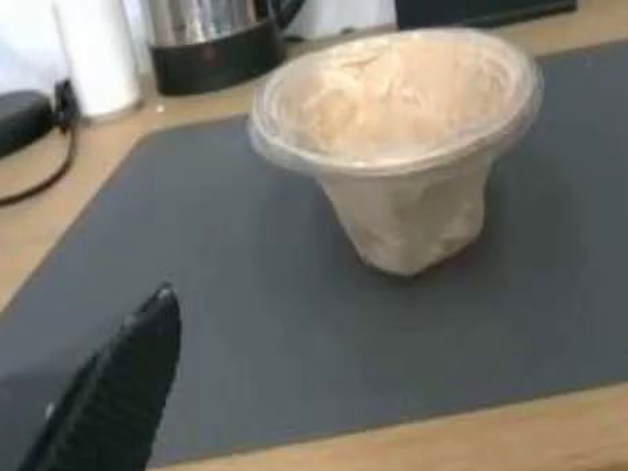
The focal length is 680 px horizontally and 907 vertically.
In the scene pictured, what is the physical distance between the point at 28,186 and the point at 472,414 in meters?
0.487

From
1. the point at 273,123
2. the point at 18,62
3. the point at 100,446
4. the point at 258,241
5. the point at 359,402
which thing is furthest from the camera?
the point at 18,62

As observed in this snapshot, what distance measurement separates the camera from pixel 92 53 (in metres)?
0.712

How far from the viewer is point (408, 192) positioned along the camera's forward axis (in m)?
0.293

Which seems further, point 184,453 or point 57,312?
point 57,312

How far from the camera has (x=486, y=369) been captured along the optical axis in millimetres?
273

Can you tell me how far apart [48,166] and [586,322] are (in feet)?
1.731

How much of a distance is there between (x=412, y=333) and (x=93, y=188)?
0.354 meters

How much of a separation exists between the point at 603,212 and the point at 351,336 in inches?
5.86

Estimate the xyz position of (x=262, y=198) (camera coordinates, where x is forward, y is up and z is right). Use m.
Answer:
(0.476, 0.019, -0.034)

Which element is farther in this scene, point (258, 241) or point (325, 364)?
point (258, 241)

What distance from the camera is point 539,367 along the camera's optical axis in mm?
266

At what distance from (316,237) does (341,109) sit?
0.226 feet

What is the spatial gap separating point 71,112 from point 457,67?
18.55 inches

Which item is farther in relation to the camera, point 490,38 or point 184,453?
point 490,38

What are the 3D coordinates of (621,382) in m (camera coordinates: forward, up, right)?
(0.245, -0.042, 0.117)

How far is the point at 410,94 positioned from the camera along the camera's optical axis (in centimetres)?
43.1

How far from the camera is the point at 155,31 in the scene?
2.456ft

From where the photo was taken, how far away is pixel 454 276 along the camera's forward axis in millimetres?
335

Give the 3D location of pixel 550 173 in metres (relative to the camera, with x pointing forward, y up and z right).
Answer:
(0.402, 0.029, 0.146)

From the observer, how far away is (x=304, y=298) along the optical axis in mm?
353

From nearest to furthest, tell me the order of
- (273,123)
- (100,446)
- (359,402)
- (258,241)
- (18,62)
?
1. (100,446)
2. (359,402)
3. (273,123)
4. (258,241)
5. (18,62)

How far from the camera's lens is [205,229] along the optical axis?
45.4cm
